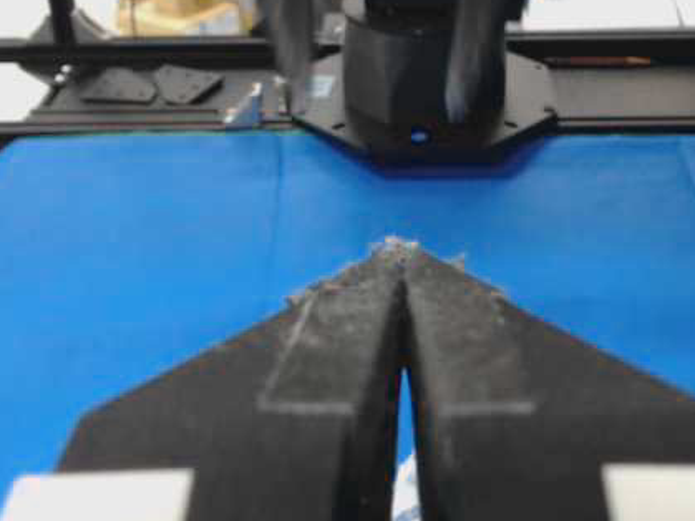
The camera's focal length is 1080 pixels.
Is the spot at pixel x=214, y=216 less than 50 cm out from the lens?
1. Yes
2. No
2.
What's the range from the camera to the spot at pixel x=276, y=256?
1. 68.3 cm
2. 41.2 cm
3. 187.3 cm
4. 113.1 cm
1.
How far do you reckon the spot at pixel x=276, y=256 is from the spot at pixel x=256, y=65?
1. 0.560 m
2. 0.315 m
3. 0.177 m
2.
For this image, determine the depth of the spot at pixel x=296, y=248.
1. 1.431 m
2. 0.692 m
2.
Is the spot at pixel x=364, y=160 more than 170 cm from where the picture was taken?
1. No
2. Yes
1.
